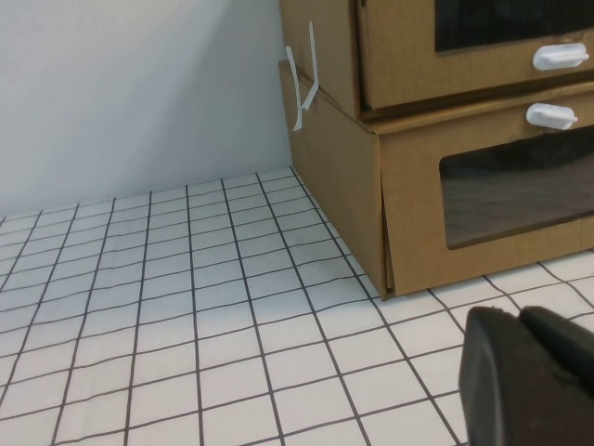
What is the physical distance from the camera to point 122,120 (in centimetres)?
74.8

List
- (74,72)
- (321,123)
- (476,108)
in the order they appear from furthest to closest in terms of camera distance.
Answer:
(74,72) > (321,123) > (476,108)

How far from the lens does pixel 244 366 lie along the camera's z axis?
0.42 meters

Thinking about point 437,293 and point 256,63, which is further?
point 256,63

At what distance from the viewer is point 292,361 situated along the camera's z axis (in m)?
0.42

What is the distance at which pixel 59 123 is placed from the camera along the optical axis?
2.427 ft

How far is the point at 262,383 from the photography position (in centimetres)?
40.3

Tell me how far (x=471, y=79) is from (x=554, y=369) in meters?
0.36

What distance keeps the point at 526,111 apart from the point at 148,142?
50.4cm

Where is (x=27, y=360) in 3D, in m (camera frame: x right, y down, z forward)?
(-0.226, 0.109, 0.474)

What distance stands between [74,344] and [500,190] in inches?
14.82

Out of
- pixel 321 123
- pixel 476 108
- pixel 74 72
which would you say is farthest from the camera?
pixel 74 72

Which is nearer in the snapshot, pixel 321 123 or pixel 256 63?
pixel 321 123

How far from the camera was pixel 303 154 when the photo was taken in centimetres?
69.3

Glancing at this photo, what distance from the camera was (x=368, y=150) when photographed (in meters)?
0.42

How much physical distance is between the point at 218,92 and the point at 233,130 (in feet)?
0.18

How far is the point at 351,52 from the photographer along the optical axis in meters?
0.40

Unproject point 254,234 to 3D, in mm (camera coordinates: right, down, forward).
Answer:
(-49, 6, 620)

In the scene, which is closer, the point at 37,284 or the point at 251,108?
the point at 37,284

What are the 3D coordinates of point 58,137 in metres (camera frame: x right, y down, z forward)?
(-0.315, -0.119, 0.748)

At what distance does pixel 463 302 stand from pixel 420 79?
0.581ft

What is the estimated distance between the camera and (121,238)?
0.67 meters

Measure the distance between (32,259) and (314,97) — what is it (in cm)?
37.1
